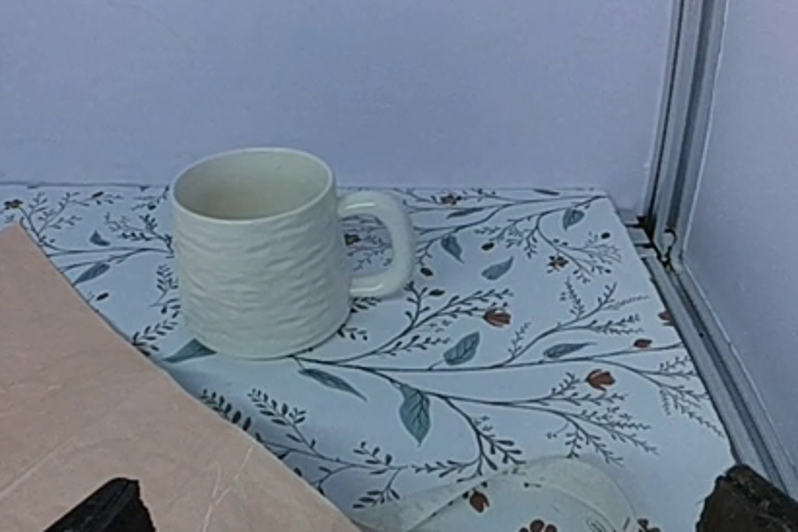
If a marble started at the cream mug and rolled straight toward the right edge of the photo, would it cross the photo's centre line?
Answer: yes
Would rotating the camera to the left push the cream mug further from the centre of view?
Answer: no
